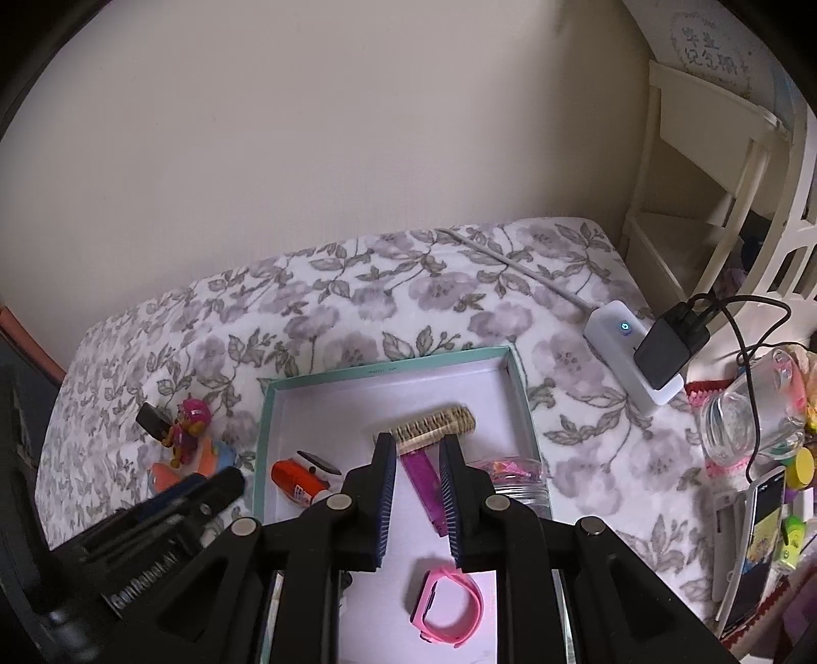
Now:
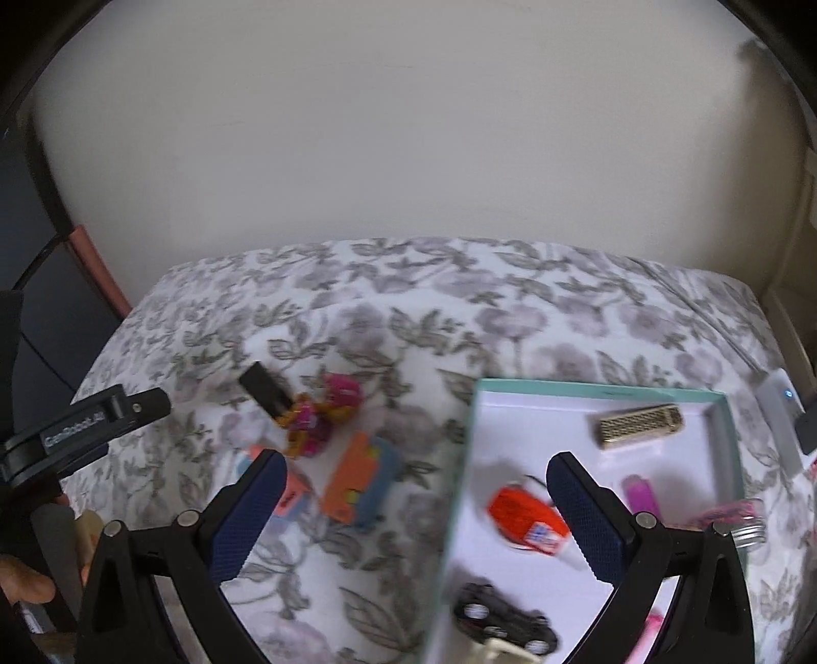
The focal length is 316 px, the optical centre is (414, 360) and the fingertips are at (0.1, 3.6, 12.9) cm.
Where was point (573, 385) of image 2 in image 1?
[345, 371]
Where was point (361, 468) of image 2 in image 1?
[207, 465]
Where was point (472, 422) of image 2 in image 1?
[263, 417]
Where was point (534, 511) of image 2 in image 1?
[294, 478]
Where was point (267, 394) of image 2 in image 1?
[153, 425]
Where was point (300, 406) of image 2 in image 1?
[172, 429]
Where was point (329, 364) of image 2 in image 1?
[193, 391]
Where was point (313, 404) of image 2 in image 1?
[179, 426]
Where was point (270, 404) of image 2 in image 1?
[157, 432]
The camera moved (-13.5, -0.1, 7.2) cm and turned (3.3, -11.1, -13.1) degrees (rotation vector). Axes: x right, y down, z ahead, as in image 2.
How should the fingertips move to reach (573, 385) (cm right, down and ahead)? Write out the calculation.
Match in image 1: (345, 371)
Lens distortion: too large to triangulate
Depth by eye: about 21.2 cm
Right of the camera: about 11.8 cm
Down from the camera: about 1.9 cm
Offset = (right, down, depth) - fingertips = (11.8, 1.9, 21.2) - (0.1, 3.6, 12.9) = (11.7, -1.7, 8.3) cm
Between the fingers? no
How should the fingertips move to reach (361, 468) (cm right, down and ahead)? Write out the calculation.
Match in image 1: (207, 465)
Lens distortion: too large to triangulate
Depth by eye: about 21.2 cm
Right of the camera: about -3.7 cm
Down from the camera: about 7.6 cm
Offset = (right, down, depth) - fingertips = (-3.7, 7.6, 21.2) - (0.1, 3.6, 12.9) = (-3.8, 4.0, 8.3) cm
Between the fingers? no
